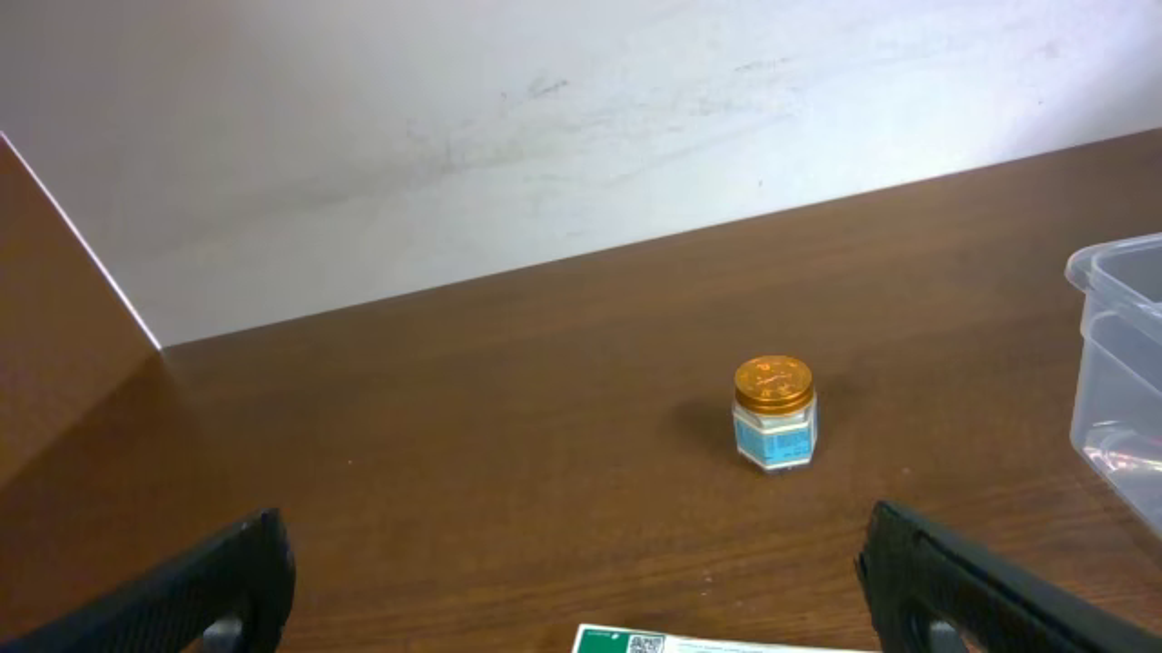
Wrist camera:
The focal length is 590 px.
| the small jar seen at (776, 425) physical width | 41 millimetres |
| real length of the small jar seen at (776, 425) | 61 millimetres |
